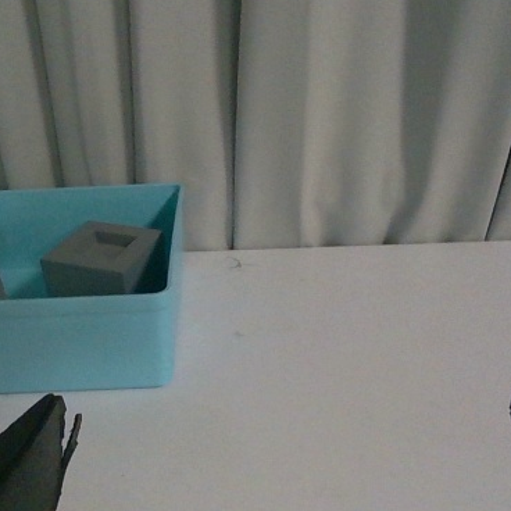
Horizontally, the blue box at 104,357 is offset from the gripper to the left.
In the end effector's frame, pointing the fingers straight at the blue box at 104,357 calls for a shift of 0.108 m to the left and 0.225 m down.
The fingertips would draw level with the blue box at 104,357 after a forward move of 0.294 m.
